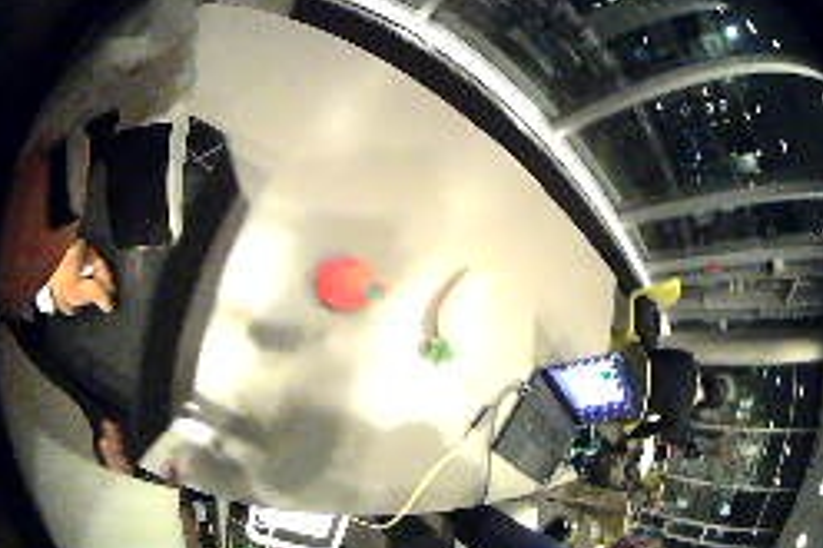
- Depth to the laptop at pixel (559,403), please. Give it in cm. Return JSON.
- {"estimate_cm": 70.6}
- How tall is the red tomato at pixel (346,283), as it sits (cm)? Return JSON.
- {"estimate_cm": 6.8}
